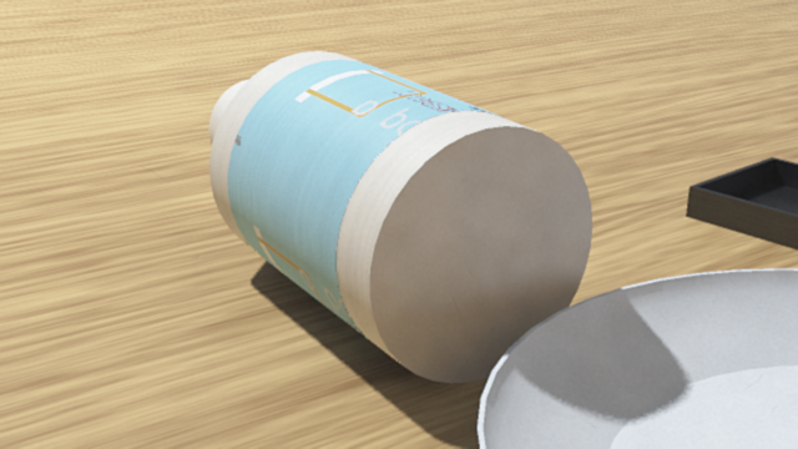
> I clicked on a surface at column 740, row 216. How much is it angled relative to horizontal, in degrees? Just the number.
90
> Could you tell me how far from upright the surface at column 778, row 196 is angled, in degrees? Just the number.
90
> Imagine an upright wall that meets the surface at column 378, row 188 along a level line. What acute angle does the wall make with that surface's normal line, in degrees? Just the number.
53
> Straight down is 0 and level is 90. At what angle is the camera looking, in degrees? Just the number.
70
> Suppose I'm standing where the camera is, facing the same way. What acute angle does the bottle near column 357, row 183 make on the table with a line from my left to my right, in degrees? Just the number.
59
